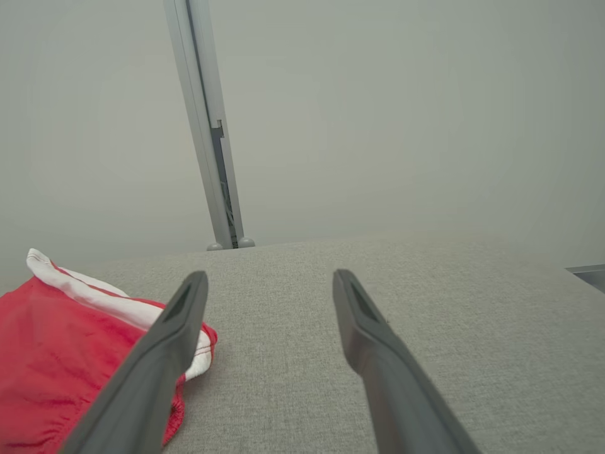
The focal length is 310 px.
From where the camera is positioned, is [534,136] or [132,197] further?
[534,136]

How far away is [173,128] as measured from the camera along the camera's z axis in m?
0.600

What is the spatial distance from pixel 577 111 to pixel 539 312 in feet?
2.012

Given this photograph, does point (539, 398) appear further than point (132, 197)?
No

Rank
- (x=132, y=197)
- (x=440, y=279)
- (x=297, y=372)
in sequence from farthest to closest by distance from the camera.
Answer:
(x=132, y=197) → (x=440, y=279) → (x=297, y=372)

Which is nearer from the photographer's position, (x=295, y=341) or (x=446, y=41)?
(x=295, y=341)

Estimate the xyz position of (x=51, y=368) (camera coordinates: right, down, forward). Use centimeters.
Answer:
(-13.4, 7.5, 14.4)

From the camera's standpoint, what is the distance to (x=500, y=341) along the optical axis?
0.240 meters

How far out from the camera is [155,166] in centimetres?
61.9

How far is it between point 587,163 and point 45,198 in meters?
1.167

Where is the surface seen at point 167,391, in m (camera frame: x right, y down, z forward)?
(-0.031, 0.038, 0.065)

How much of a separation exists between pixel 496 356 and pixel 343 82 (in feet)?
1.753

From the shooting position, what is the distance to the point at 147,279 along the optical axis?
1.089ft

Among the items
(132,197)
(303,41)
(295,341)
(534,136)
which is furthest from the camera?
(534,136)

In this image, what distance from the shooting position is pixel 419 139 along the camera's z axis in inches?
26.35

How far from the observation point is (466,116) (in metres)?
0.661

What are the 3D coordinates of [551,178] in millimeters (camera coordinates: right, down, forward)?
(536, -103, 730)

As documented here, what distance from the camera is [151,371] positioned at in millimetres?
62

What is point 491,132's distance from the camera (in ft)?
2.225

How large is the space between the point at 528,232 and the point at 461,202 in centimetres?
19.6

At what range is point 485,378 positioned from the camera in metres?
0.209

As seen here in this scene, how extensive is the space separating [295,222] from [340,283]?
0.620 meters

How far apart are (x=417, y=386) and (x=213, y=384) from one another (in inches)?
6.92
